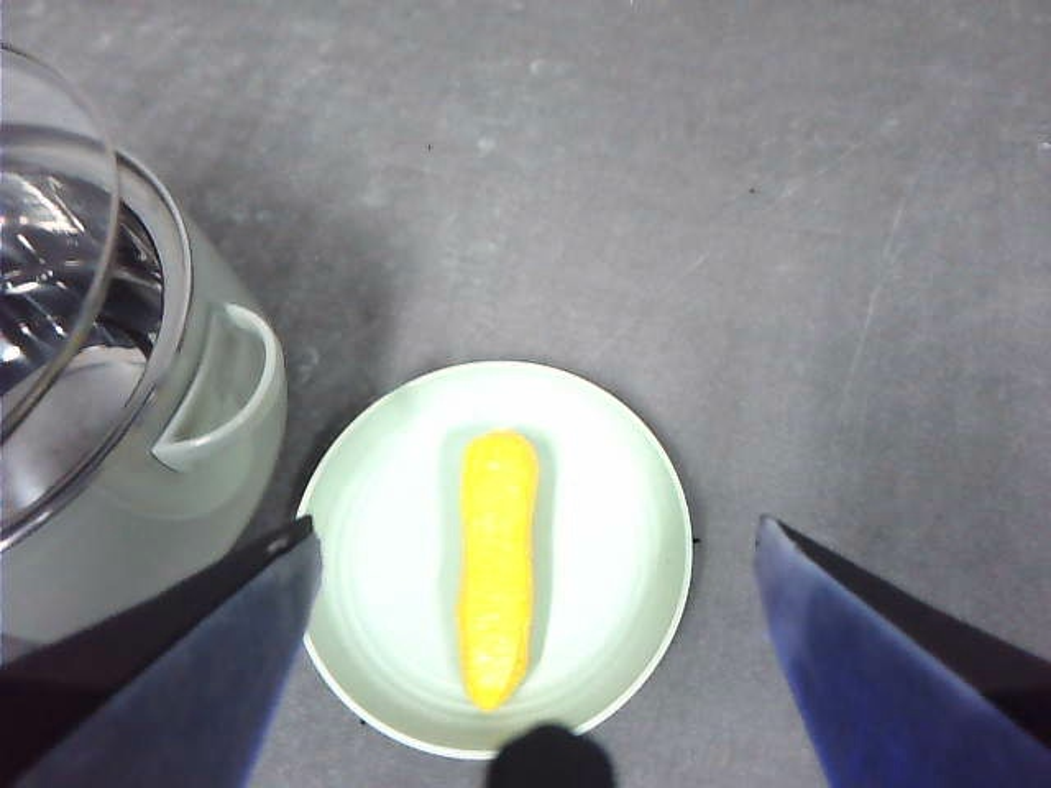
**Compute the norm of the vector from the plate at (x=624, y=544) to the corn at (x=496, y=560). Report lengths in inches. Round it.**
Close to 3 inches.

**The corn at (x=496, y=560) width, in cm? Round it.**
Somewhere near 4 centimetres.

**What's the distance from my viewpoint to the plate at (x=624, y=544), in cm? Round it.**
It's roughly 39 centimetres from the lens.

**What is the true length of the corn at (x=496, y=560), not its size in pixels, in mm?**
131 millimetres end to end.

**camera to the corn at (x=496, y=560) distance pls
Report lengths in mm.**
Roughly 350 millimetres.

